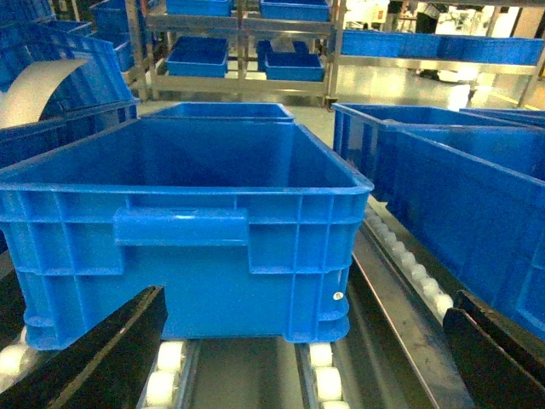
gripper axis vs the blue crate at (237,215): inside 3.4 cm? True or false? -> False.
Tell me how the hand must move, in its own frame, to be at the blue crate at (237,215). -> Left 4.1 cm, down 6.7 cm and forward 15.3 cm.
